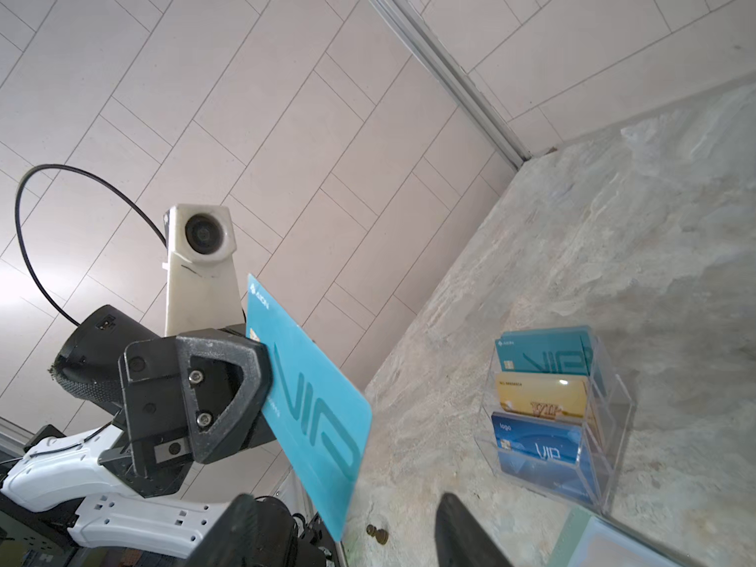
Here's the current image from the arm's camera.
(1) Is the robot hand farther right than the gold card near <541, 399>? (Y/N)
Solution: N
(2) Does the raised teal card near <313, 414> lie closer to the camera than the gold card near <541, 399>, or farther from it?
Solution: Closer
(3) I need the gold card near <541, 399> at the raised teal card near <313, 414>. Do I move it left or right in the picture?
Solution: Left
